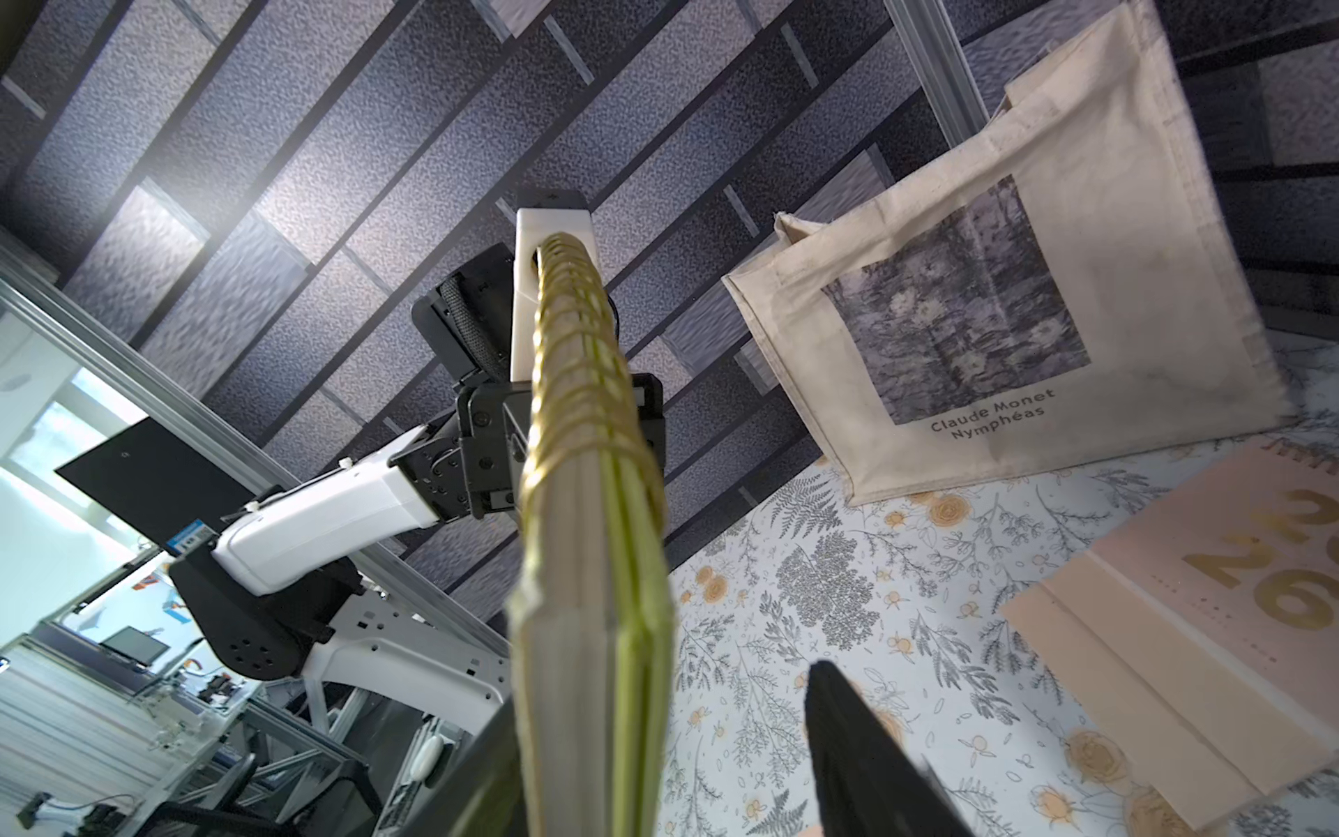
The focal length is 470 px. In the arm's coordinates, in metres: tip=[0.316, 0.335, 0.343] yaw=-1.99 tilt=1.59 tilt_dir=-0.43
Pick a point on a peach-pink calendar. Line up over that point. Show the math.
Peach-pink calendar: pixel (1197, 653)
Spot straight below the gripper: below the image
Gap right in the image ≈ 0.161 m
Gap up in the image ≈ 0.146 m
Image right, in the arm's axes = (cos(yaw), sin(yaw)) = (cos(-1.99), sin(-1.99)) = (-0.407, -0.913)
Image up, in the arm's axes = (-sin(yaw), cos(yaw)) = (0.913, -0.407)
Move = gap right · image right + gap up · image up = 0.161 · (-0.407, -0.913) + 0.146 · (0.913, -0.407) = (0.068, -0.206) m
Goal = tip + move = (0.316, 0.335) + (0.068, -0.206) = (0.384, 0.129) m
Length of the move = √(0.068² + (-0.206)²) = 0.217 m
Lined up before the move (within 0.02 m)? 0.217 ≥ 0.02, so no
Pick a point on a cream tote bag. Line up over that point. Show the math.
Cream tote bag: pixel (1015, 304)
Spot straight below the gripper: below the image
Gap right in the image ≈ 0.225 m
Gap up in the image ≈ 0.333 m
Image right, in the arm's axes = (cos(yaw), sin(yaw)) = (cos(-1.99), sin(-1.99)) = (-0.407, -0.913)
Image up, in the arm's axes = (-sin(yaw), cos(yaw)) = (0.913, -0.407)
Move = gap right · image right + gap up · image up = 0.225 · (-0.407, -0.913) + 0.333 · (0.913, -0.407) = (0.212, -0.341) m
Goal = tip + move = (0.316, 0.335) + (0.212, -0.341) = (0.528, -0.006) m
Length of the move = √(0.212² + (-0.341)²) = 0.402 m
Lined up before the move (within 0.02 m)? 0.402 ≥ 0.02, so no
